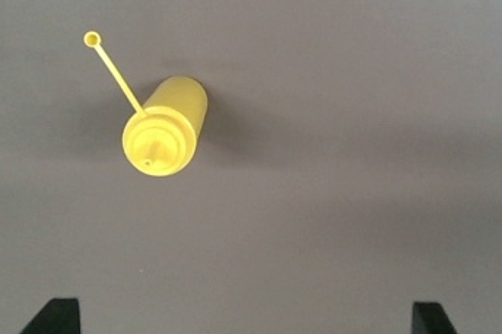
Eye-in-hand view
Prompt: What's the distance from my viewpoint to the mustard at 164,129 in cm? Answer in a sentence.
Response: The estimated depth of the mustard at 164,129 from the camera is 35.7 centimetres.

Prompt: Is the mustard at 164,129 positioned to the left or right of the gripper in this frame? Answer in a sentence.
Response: To center on the mustard at 164,129, the arm must translate left.

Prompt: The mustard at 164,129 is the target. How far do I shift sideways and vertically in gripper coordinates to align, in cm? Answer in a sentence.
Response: The sideways and vertical offset from the gripper's axis to the mustard at 164,129 is 6.6 centimetres left and 2.4 centimetres up.

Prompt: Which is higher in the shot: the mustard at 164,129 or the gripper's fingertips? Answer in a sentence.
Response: In the shot, the mustard at 164,129 appears higher than the gripper's fingertips.

